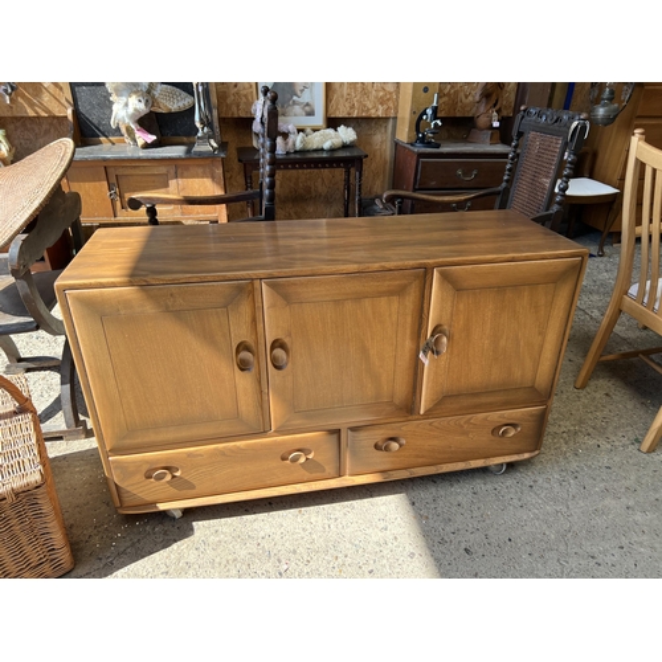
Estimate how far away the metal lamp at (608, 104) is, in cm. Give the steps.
Edge pixels: (589, 89), (634, 89)
Real size ≈ 30.6 cm
Size in pixels = 634 - 589 = 45 px
Focal length ≈ 500 px
Depth = focal length · real size / size in pixels = 500 · 30.6 / 45 = 340.0 cm
